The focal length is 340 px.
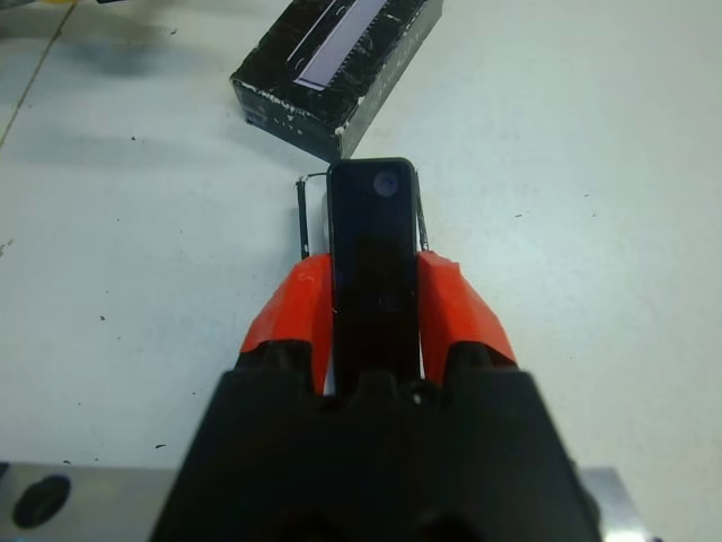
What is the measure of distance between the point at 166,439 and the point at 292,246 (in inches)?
3.59

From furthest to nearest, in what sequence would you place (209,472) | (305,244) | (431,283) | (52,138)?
1. (52,138)
2. (305,244)
3. (431,283)
4. (209,472)

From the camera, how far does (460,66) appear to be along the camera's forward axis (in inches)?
6.83

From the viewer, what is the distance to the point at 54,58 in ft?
0.54

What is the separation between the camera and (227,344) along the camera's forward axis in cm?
13.9

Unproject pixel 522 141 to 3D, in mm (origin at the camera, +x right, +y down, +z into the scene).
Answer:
(74, -75, 166)

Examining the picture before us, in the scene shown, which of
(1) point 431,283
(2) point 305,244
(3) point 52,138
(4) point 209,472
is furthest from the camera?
(3) point 52,138

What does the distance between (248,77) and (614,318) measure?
0.613ft

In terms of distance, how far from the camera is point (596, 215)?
15.9 cm

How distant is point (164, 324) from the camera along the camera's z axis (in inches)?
5.47

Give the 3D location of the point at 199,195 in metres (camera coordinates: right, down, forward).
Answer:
(-0.078, -0.044, 0.153)

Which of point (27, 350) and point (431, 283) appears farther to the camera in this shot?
point (27, 350)

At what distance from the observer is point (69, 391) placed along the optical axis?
130mm

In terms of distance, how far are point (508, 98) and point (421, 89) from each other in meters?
0.04

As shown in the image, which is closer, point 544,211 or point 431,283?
point 431,283

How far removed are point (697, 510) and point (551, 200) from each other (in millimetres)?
146

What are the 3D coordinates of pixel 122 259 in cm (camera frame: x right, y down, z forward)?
(-10.7, -1.4, 14.4)

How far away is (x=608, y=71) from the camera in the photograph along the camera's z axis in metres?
0.18

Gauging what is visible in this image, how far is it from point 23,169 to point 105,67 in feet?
0.21

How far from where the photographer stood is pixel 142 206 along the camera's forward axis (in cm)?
15.0

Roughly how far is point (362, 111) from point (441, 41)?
7.6 cm

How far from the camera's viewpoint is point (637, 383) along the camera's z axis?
0.471 ft

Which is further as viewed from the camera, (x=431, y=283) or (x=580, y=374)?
(x=580, y=374)
